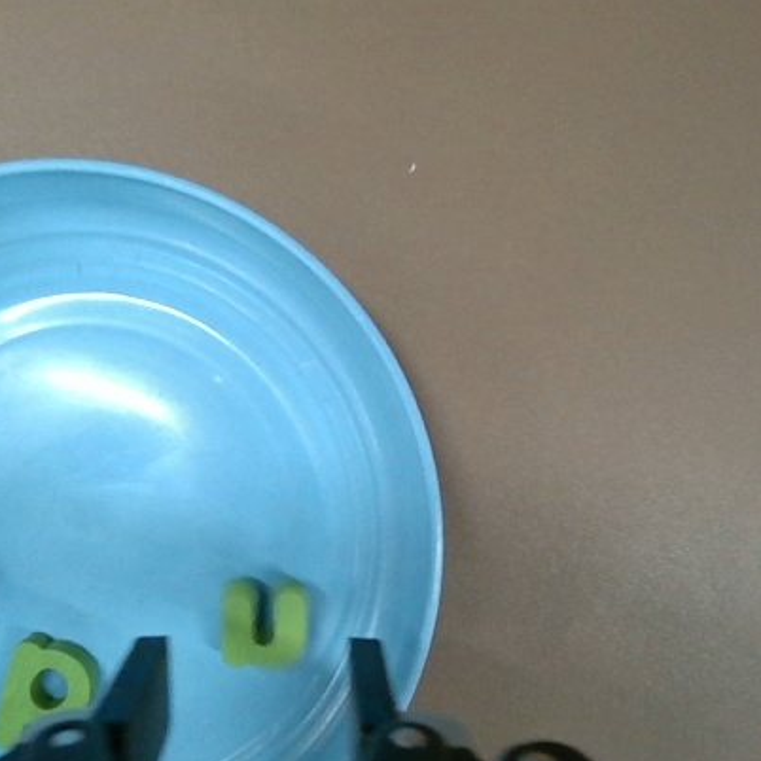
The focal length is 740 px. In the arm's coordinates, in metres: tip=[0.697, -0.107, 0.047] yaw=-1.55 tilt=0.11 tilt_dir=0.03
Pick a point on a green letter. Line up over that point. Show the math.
Green letter: pixel (265, 650)
Going straight down, the gripper lands at: (264, 659)
Offset right in the picture ~ 0.000 m
Offset up in the picture ~ 0.003 m
Picture right, in the arm's axes = (cos(yaw), sin(yaw)) = (cos(-1.55), sin(-1.55)) = (0.021, -1.000)
Picture up, in the arm's axes = (-sin(yaw), cos(yaw)) = (1.000, 0.021)
Move = offset right * picture right + offset up * picture up = 0.000 * (0.021, -1.000) + 0.003 * (1.000, 0.021) = (0.003, 0.000) m
Goal = tip + move = (0.697, -0.107) + (0.003, 0.000) = (0.700, -0.107) m
Distance to move = sqrt(0.003**2 + 0.000**2) = 0.003 m
Lined up before the move (within 0.02 m)? 0.003 < 0.02, so yes
